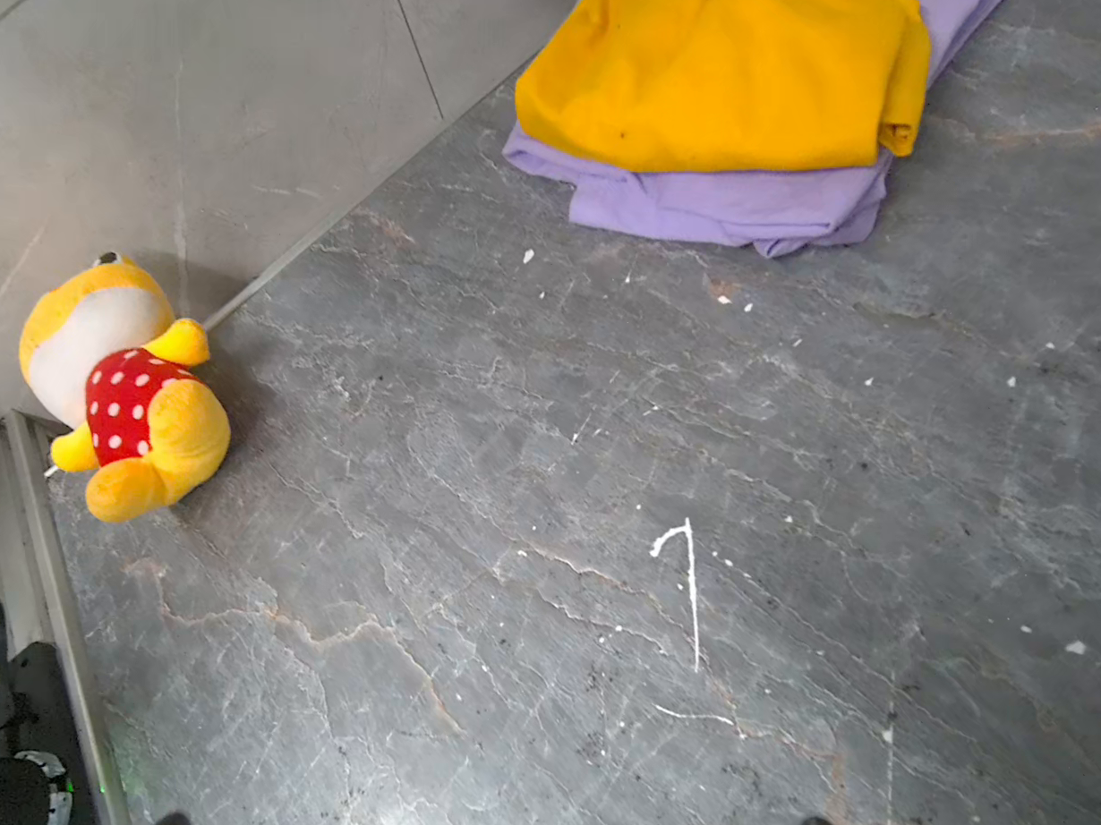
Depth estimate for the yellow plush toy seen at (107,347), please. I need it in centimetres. Maybe 39.0 cm.
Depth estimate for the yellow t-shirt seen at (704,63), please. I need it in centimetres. Maybe 32.2 cm.
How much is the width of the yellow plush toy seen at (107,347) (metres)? 0.117 m, roughly.
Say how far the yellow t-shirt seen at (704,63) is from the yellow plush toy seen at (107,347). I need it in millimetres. Approximately 391 mm.
